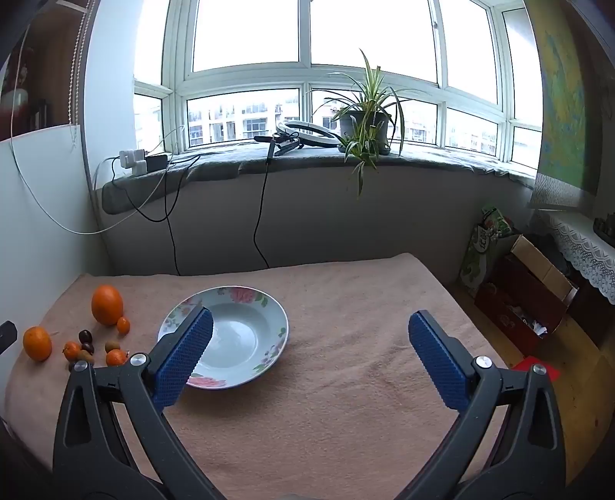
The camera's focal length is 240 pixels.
Q1. Figure out whether the surface at (203, 205) or the surface at (220, 337) is nearer the camera.
A1. The surface at (220, 337).

Q2. Would you say the surface at (178, 416) is behind the surface at (158, 182), depth-wise, from the camera's view? Answer yes or no.
A2. No.

Q3. I want to know how far the surface at (205, 78) is from the camera. [mm]
A3. Approximately 935 mm.

